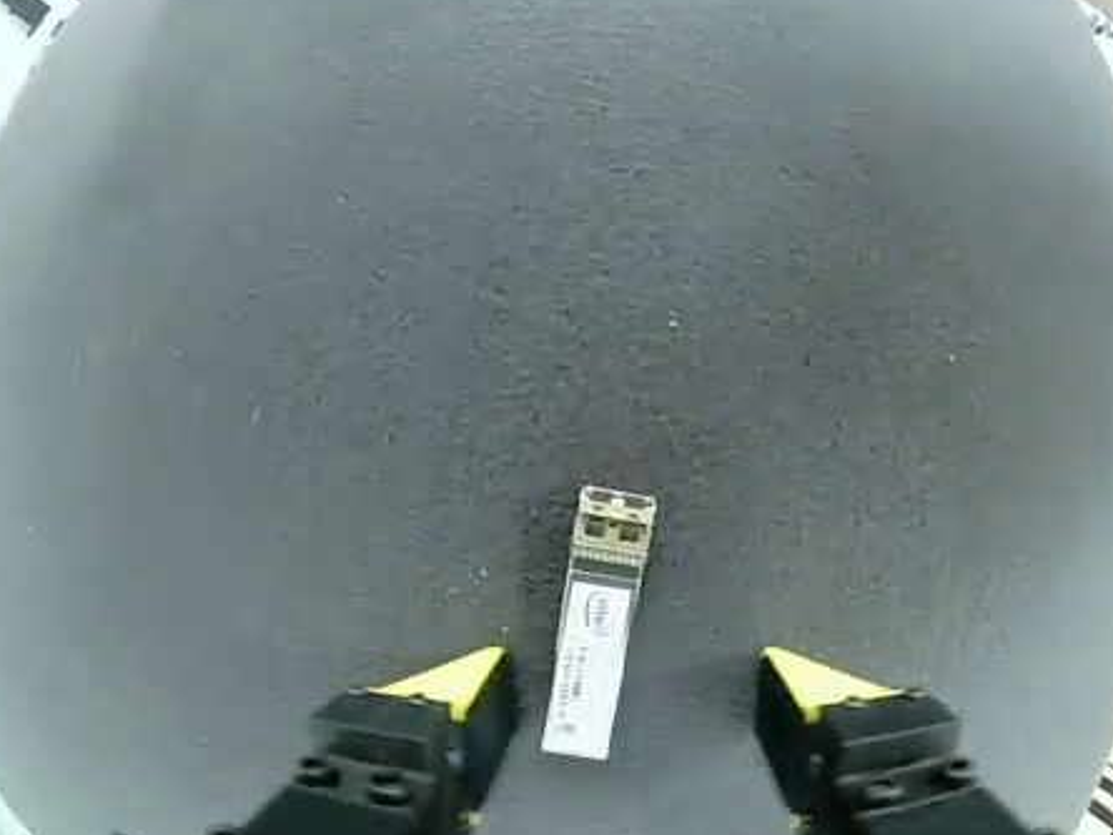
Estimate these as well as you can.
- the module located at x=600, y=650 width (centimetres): 1.3
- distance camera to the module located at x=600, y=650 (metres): 0.094
